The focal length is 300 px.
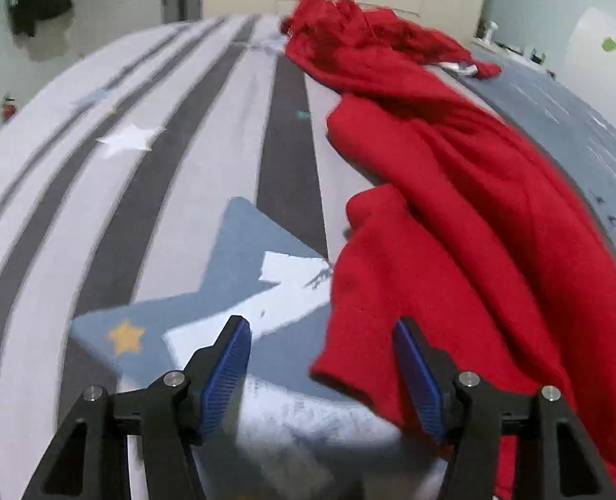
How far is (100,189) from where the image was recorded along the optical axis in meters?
0.216

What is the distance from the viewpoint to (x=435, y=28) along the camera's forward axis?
1.293 meters

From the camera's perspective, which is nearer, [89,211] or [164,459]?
[164,459]

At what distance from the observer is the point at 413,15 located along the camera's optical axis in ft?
4.059

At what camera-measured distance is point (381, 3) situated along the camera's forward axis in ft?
3.906

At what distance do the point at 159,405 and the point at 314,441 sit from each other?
0.267 feet

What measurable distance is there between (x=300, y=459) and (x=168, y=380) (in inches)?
3.00

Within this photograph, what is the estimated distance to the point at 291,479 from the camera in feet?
0.347

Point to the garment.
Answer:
(474, 254)

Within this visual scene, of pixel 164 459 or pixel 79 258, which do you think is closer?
pixel 164 459

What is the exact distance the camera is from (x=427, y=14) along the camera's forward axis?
4.020ft

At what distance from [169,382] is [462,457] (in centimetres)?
8.5

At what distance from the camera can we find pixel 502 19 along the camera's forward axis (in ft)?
3.904

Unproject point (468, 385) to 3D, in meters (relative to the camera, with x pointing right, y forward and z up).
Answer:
(0.049, 0.074, -0.043)

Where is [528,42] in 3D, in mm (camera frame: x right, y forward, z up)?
(1291, 1034, 1223)

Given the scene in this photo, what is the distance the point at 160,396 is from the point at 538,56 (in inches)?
77.24

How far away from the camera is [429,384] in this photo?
0.271ft

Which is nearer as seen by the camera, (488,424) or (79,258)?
(488,424)
